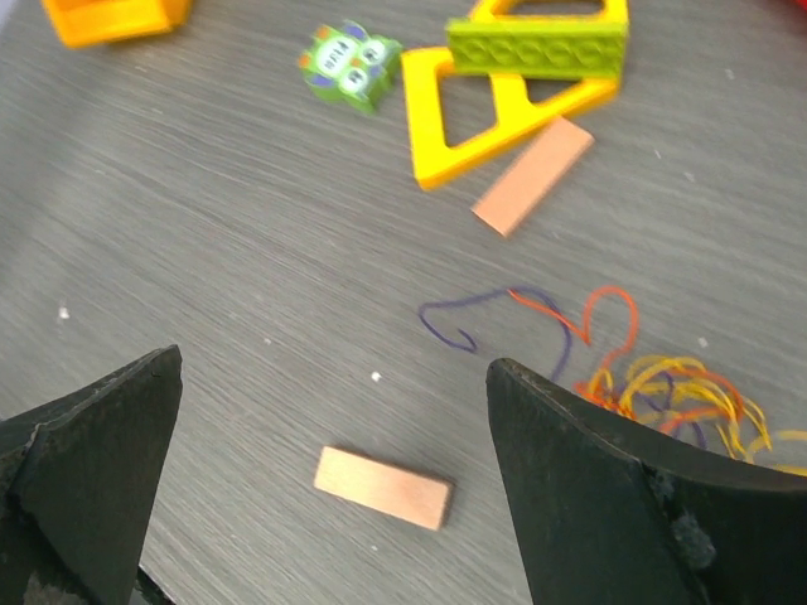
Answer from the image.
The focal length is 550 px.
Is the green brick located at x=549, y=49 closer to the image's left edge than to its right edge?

no

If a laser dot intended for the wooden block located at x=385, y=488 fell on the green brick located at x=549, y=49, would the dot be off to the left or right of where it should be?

right

